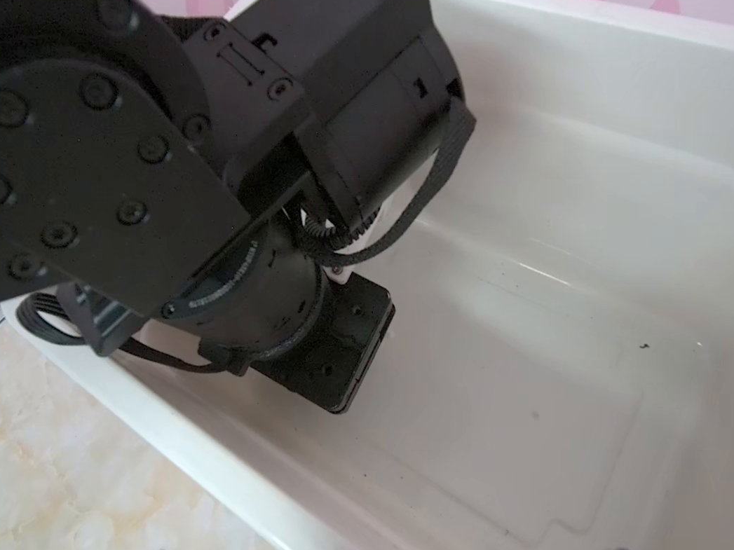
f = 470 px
**Question:** what is distance of pixel (x=246, y=136) to the camera
[inches] Digits only.
**Answer:** 4.8

**Question:** Which is nearer to the camera, would you say: pixel (x=667, y=326) or pixel (x=592, y=516)?
**Answer:** pixel (x=592, y=516)

**Question:** What is the depth value of pixel (x=639, y=328) (inches)? Digits only.
**Answer:** 12.0

**Question:** What is the depth value of pixel (x=123, y=478) (inches)? Digits only.
**Answer:** 13.1

